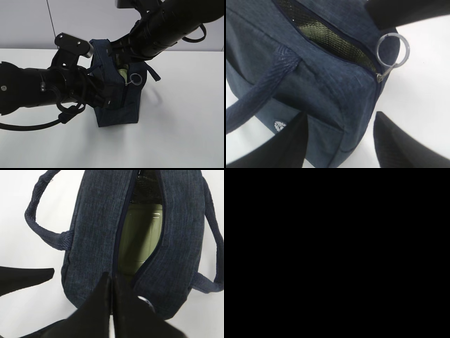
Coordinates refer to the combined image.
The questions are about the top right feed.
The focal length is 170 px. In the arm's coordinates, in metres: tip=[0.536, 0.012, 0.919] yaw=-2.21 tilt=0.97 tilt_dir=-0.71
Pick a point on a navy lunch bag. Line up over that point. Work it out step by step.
Navy lunch bag: pixel (328, 84)
Where the gripper would land: (336, 137)
Error right in the image ≈ -0.011 m
Error up in the image ≈ 0.018 m
Image right, in the arm's axes = (cos(yaw), sin(yaw)) = (cos(-2.21), sin(-2.21)) = (-0.597, -0.803)
Image up, in the arm's axes = (-sin(yaw), cos(yaw)) = (0.803, -0.597)
Move = error right · image right + error up · image up = -0.011 · (-0.597, -0.803) + 0.018 · (0.803, -0.597) = (0.021, -0.002) m
Target = tip + move = (0.536, 0.012) + (0.021, -0.002) = (0.557, 0.010) m
Distance to move = √(0.021² + (-0.002)²) = 0.021 m
Lined up already (within 0.02 m)? 0.021 ≥ 0.02, so no
